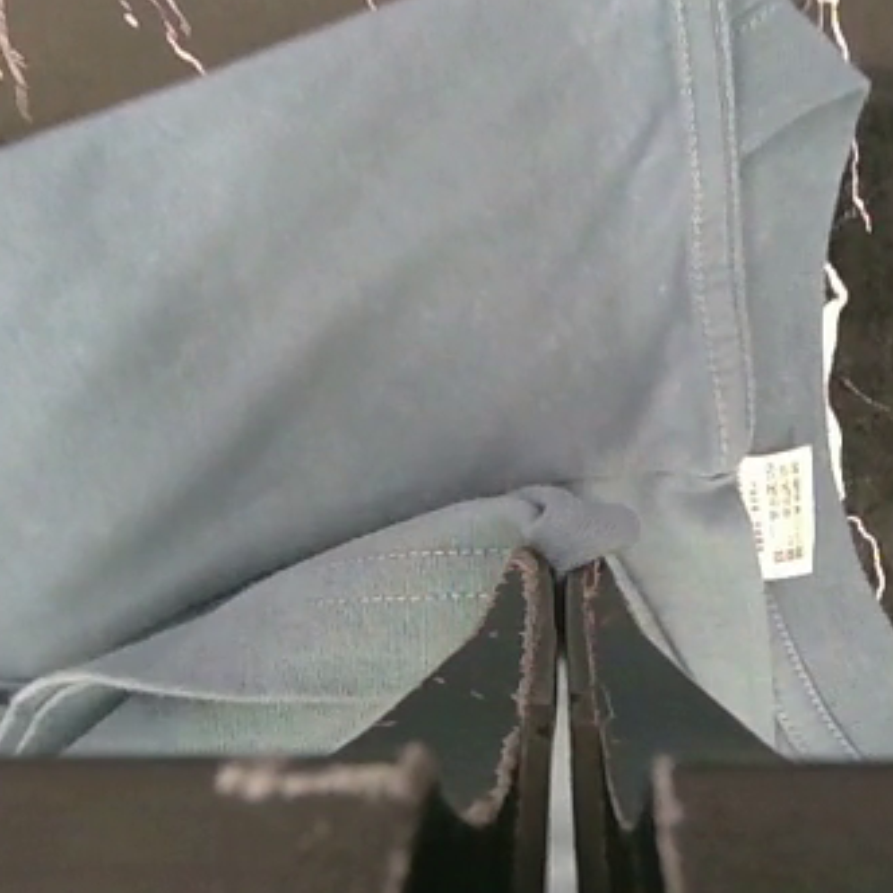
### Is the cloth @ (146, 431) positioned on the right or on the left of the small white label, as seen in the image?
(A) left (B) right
A

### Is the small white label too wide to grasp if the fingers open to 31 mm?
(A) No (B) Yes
A

